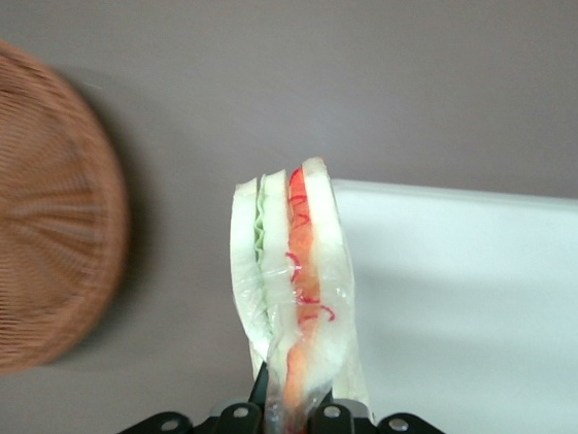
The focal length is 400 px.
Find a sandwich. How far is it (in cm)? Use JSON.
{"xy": [290, 284], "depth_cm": 15.2}
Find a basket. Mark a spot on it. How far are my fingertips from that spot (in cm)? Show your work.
Where the fingertips would meet: at (298, 380), depth ≈ 16.3 cm
Basket: at (53, 263), depth ≈ 38.0 cm
Ahead = object depth - fingertip depth = 38.0 - 16.3 = 21.7 cm
Right of the fingertips ≈ -25.2 cm
Down from the fingertips ≈ -4.2 cm
Straight-line distance = sqrt(ahead^2 + right^2 + down^2) = sqrt(21.7^2 + (-25.2)^2 + (-4.2)^2) = 33.5 cm
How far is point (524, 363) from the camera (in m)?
0.39
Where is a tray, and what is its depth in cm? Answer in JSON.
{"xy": [511, 320], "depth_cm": 38.2}
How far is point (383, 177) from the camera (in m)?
0.37
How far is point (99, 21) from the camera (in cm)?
36.2
